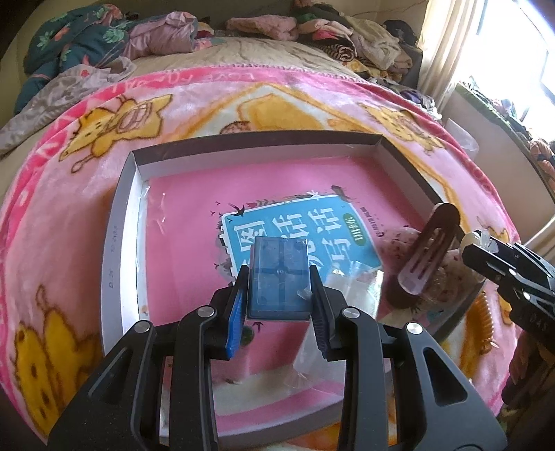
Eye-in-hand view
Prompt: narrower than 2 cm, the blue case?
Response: No.

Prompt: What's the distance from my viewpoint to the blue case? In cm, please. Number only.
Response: 10.0

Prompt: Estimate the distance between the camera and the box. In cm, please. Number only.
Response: 11.8

